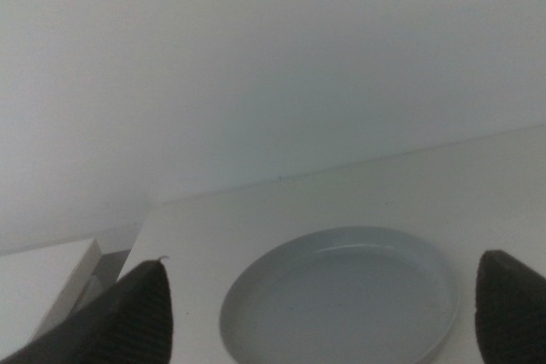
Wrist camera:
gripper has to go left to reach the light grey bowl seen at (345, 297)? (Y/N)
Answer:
N
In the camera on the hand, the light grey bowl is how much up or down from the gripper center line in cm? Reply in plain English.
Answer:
From the hand camera's perspective, the light grey bowl is offset from the gripper centerline by 17.9 cm down.
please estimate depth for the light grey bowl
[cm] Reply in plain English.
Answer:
The distance between the camera and the light grey bowl comes out to 41.5 cm.
